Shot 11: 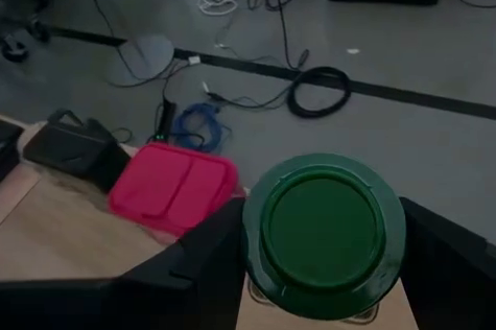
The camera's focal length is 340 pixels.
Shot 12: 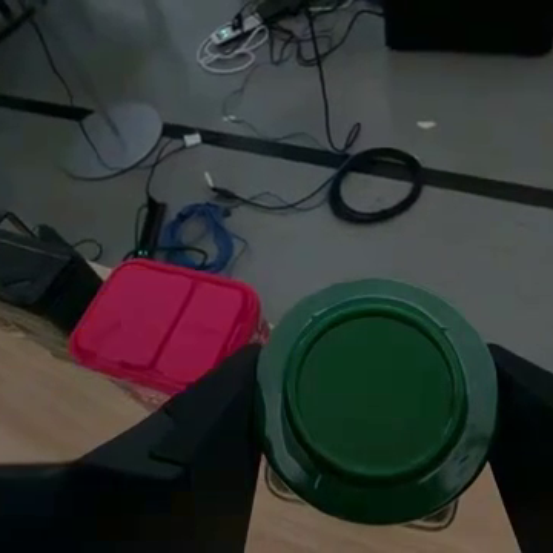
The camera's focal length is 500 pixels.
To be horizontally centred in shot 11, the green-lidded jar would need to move left.
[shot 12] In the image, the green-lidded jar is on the right.
